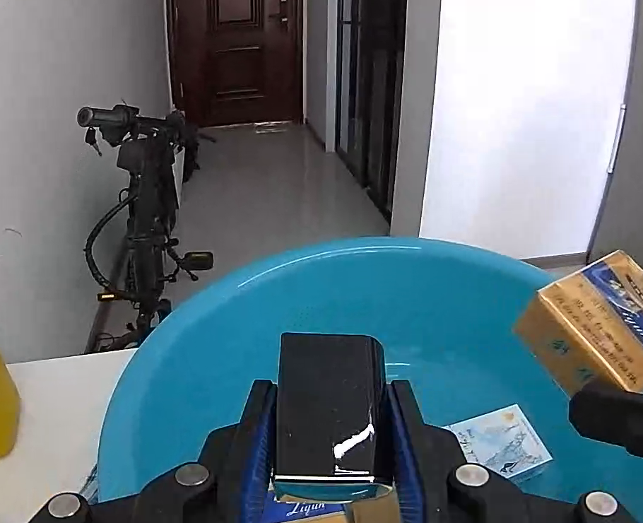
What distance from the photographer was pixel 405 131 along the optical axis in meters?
1.662

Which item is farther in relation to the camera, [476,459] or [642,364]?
[476,459]

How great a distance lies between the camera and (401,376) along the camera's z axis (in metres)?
0.349

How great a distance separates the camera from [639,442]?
9.4cm

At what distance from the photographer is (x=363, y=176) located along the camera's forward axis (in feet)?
8.811

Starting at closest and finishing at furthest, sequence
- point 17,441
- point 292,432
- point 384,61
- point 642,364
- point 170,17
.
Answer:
point 292,432, point 642,364, point 17,441, point 384,61, point 170,17

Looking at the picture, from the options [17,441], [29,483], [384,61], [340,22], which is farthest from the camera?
[340,22]

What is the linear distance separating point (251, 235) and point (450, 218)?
102.2cm

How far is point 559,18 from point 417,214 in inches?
38.13

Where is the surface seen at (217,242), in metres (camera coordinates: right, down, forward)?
(-0.521, -0.100, 2.145)

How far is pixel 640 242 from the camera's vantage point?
1.508 metres

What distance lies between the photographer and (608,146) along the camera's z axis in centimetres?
157.6

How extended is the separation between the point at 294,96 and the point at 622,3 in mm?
3094

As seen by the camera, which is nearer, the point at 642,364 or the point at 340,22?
the point at 642,364

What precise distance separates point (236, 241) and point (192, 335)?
1.910 meters

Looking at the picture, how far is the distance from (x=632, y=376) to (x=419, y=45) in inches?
61.20

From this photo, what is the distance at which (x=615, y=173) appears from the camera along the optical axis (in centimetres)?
160.2

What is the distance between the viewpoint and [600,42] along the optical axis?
1.310m

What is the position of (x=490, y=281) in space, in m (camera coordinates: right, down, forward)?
(0.136, 0.015, 0.332)

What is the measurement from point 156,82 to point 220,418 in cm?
331.6

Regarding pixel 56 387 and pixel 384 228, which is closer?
pixel 56 387

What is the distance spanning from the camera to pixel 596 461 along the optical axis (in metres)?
0.236

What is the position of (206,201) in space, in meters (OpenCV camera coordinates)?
(-0.694, -0.364, 2.551)
